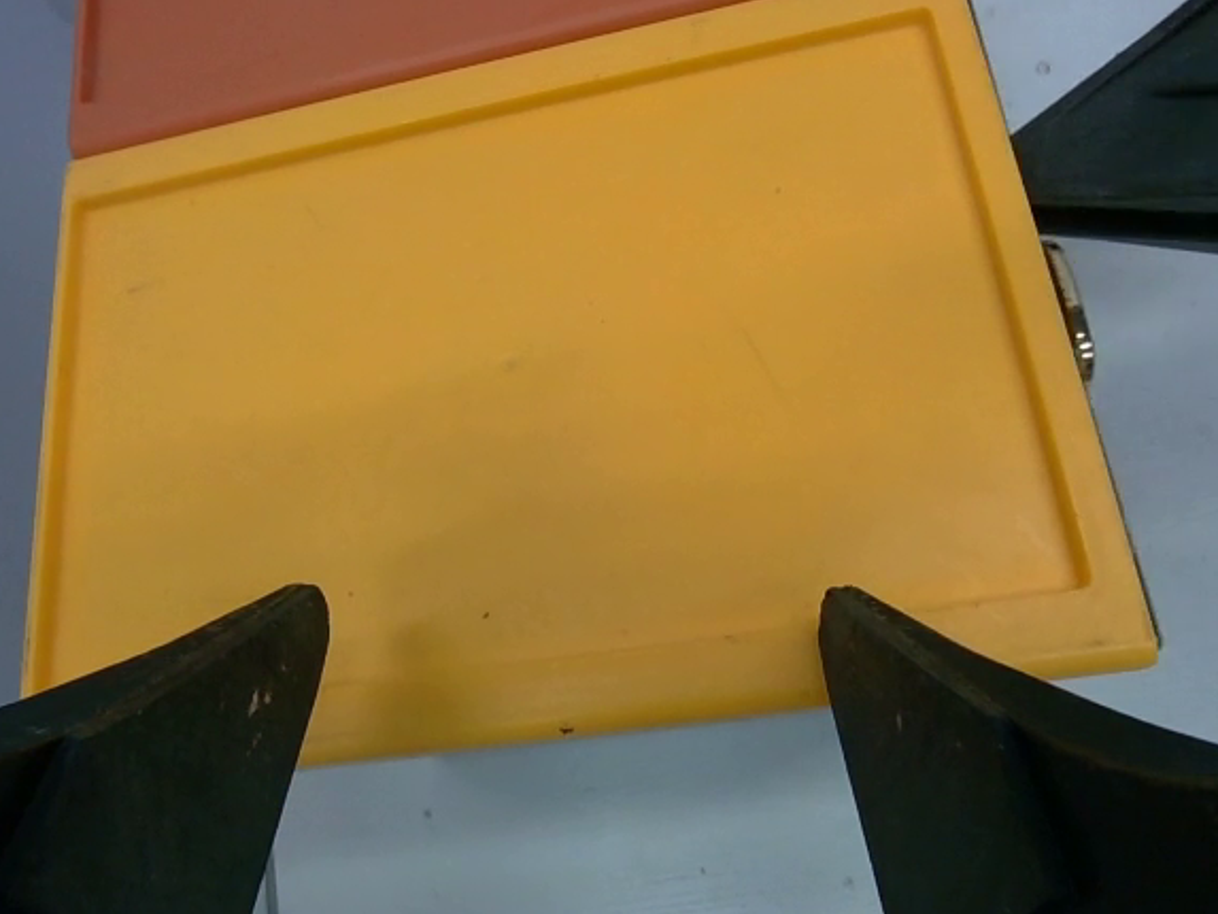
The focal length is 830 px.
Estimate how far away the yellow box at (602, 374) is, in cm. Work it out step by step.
Physical span ≈ 22.9 cm
Edges: (45, 446), (1059, 316)
Span in the image = √((1059 - 45)² + (446 - 316)²) = 1022 px
Depth = focal length × physical span / span in the image = 830 × 22.9 / 1022 = 18.6 cm
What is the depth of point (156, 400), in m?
0.200
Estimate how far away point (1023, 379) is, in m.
0.163
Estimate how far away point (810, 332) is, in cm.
17.5
